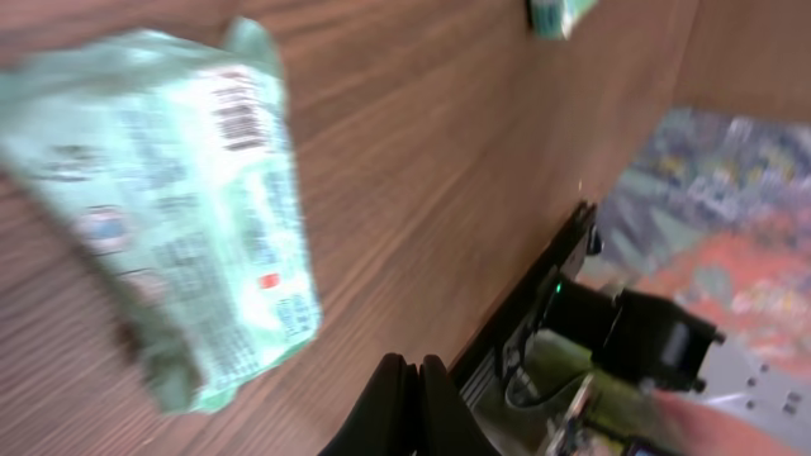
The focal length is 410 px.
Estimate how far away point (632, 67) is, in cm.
50.4
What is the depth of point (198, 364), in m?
0.14
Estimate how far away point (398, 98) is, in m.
0.21
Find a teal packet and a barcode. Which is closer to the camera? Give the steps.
Teal packet: at (145, 143), depth ≈ 10.9 cm
Barcode: at (241, 114), depth ≈ 12.9 cm
Depths: 10.9 < 12.9
Closer: teal packet
